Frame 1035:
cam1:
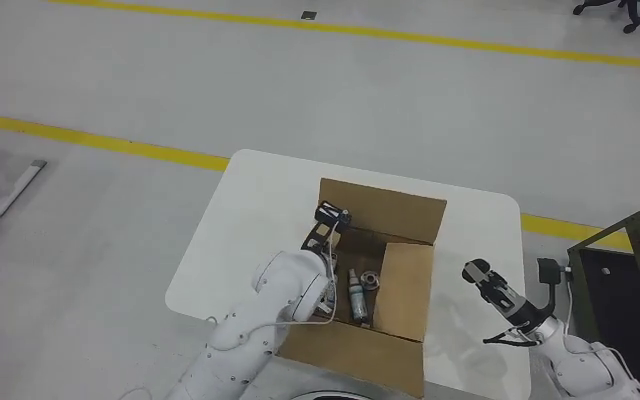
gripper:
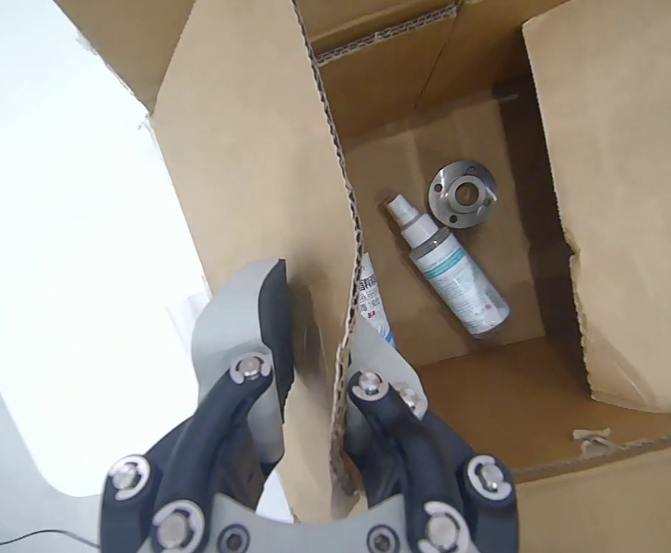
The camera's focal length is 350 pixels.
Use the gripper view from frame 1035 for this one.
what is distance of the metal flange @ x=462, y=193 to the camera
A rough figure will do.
11 inches.
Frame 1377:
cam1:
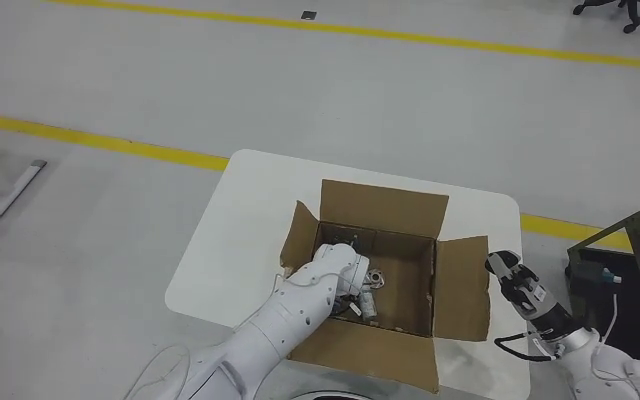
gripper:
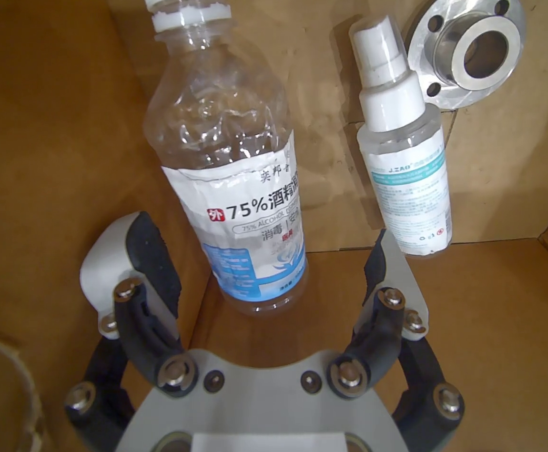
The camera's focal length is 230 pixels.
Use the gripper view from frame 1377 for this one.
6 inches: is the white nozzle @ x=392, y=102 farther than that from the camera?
No.
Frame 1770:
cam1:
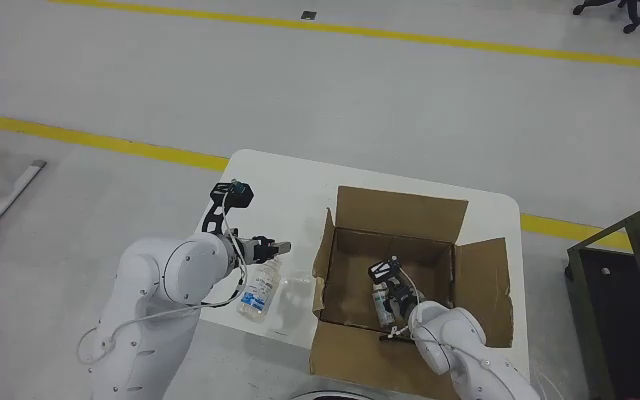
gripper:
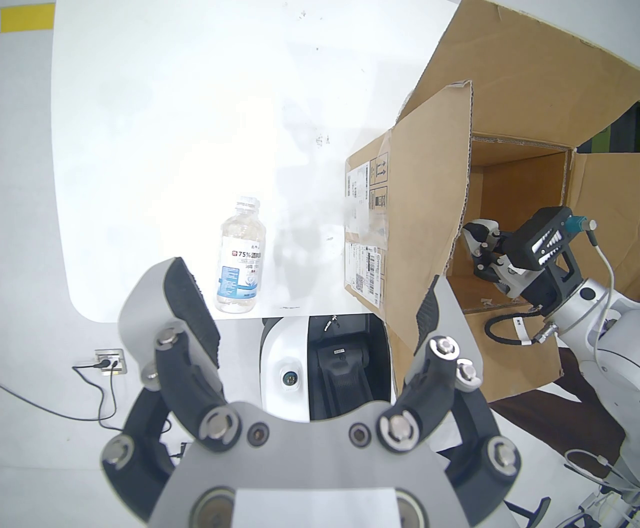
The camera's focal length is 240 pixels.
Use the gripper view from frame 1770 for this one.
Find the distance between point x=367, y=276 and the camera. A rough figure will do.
14 inches.
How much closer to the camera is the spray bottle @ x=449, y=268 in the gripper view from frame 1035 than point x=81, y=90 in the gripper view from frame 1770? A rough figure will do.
2 inches.
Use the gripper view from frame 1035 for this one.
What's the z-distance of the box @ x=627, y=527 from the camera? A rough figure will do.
6 inches.
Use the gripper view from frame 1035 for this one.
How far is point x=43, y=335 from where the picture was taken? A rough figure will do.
15 inches.
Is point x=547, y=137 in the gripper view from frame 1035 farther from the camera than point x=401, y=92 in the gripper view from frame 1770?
No.
